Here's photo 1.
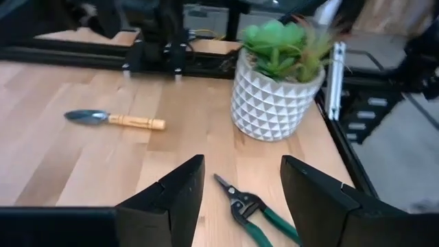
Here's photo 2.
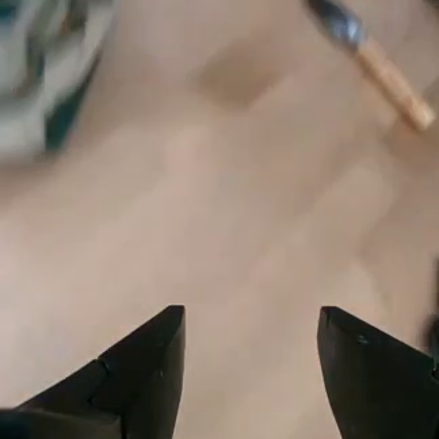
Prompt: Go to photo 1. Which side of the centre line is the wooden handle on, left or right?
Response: left

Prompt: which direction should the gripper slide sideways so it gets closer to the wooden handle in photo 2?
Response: right

